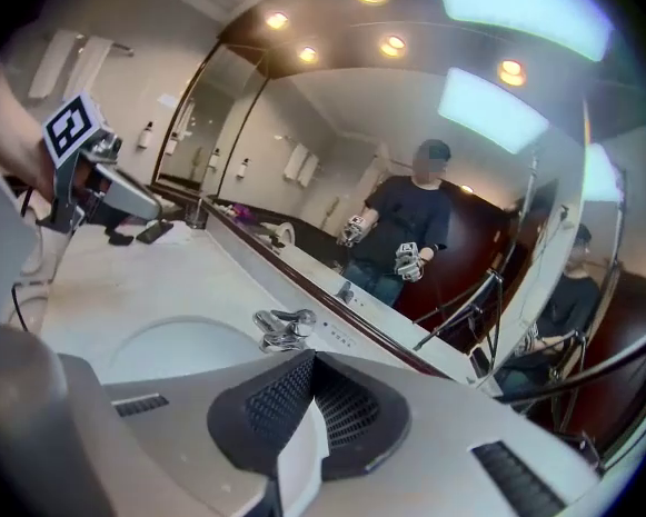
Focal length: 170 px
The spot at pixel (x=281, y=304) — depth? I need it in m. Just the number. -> 0.509
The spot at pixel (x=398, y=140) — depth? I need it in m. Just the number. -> 1.560
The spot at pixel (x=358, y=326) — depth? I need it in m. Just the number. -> 0.385
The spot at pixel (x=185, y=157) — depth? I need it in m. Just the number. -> 0.930
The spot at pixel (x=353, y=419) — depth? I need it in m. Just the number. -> 0.063
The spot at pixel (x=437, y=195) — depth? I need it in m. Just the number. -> 0.848
